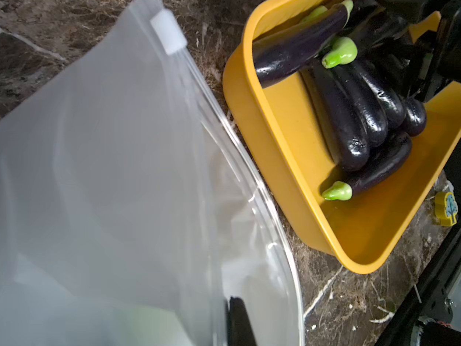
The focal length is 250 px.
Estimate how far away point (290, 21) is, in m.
0.270
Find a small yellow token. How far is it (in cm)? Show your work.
Location: (444, 201)
Endpoints: (445, 192), (447, 226)
Size in pixels = √((447 - 445)² + (226 - 192)²) = 34 px
Actual size ≈ 5.8 cm
Depth = focal length · actual size / size in pixels = 250 · 5.8 / 34 = 42.6 cm
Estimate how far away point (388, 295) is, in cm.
36.0
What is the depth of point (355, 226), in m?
0.286
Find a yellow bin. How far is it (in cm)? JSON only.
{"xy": [356, 228], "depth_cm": 28.2}
